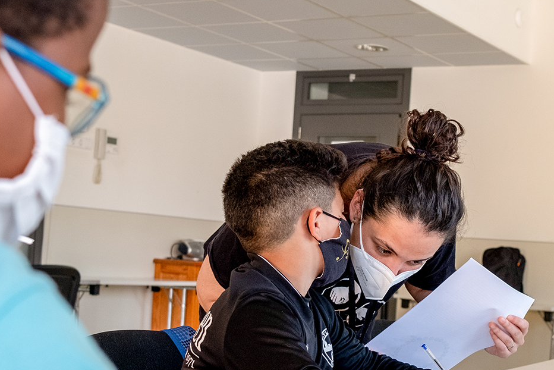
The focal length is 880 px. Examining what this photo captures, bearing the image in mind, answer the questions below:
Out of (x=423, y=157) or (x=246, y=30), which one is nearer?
(x=423, y=157)

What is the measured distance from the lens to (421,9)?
4.75m

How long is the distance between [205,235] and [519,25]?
2.68 metres

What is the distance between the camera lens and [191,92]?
21.1 ft

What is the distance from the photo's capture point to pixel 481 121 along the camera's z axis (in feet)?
19.3

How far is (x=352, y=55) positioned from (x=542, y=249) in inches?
72.1

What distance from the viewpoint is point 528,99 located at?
18.7ft

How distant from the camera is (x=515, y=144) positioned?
5.72 metres

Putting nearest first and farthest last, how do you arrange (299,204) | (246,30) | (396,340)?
(299,204), (396,340), (246,30)

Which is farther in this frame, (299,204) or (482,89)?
(482,89)

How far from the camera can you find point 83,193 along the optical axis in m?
5.72

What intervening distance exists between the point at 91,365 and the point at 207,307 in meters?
1.84

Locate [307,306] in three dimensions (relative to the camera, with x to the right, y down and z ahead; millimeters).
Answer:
(55, 225, 1629)

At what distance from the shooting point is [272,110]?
6914 millimetres

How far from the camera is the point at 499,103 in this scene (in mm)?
5819

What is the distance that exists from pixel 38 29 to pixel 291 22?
16.2 feet

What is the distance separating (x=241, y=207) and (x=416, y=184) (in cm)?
41

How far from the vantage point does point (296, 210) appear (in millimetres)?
1661

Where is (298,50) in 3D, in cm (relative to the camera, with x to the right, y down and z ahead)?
(15, -91, 610)

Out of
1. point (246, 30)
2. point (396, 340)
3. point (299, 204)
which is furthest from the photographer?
point (246, 30)

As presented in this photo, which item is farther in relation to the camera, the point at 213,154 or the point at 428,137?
the point at 213,154

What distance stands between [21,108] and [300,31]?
16.9 feet

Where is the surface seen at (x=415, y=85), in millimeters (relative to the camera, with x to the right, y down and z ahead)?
(977, -701, 6218)
